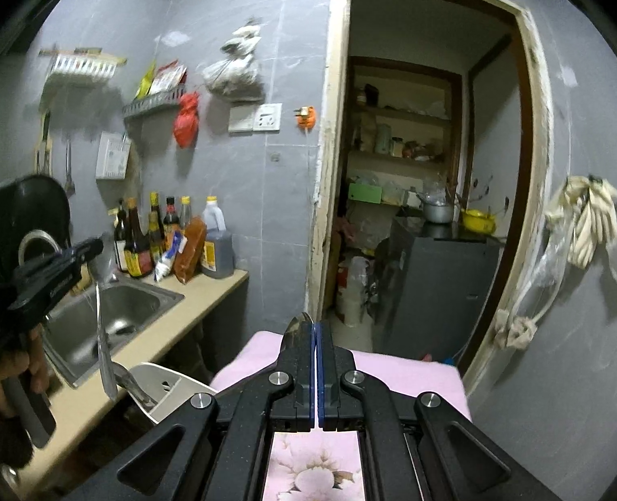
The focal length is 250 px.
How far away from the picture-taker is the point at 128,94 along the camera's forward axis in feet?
2.07

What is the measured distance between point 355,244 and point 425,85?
59.56 inches

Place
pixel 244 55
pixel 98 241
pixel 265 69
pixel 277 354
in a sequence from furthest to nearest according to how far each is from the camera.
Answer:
1. pixel 265 69
2. pixel 244 55
3. pixel 277 354
4. pixel 98 241

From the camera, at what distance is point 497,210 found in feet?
3.43

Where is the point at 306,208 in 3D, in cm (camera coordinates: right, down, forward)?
(-0.5, -12.5, 72.7)

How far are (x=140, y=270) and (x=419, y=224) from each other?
1.34 m

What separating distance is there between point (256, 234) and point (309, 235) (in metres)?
0.17

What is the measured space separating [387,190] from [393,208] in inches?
5.97

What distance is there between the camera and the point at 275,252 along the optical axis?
2.590 ft

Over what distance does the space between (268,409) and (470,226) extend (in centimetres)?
133.9

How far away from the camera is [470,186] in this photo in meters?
1.46

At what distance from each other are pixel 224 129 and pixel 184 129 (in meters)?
0.13

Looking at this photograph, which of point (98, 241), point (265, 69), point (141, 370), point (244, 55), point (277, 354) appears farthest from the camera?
point (265, 69)

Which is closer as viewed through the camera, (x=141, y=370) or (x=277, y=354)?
(x=141, y=370)

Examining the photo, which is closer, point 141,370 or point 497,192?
point 141,370

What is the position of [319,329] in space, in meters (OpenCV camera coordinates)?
(0.005, 0.035, 0.108)

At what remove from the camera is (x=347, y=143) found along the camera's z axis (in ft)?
5.84

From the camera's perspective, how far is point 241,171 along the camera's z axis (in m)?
0.73

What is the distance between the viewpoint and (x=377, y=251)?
1.74 meters

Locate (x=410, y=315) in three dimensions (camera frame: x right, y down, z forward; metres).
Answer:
(0.510, 0.319, 1.130)

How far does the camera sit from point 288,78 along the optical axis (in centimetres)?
61.3

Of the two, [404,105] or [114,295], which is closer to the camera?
[114,295]

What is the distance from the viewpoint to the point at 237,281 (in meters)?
0.76
